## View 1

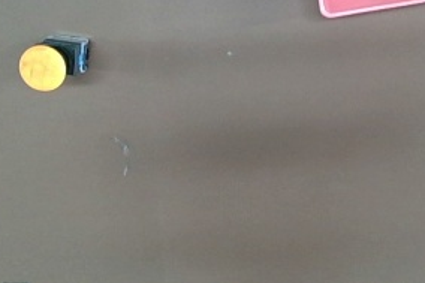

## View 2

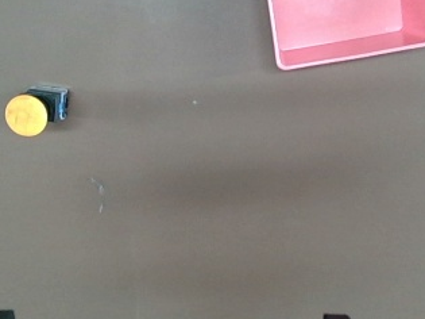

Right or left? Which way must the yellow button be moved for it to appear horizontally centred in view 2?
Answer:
Right.
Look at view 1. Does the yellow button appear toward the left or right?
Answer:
Left.
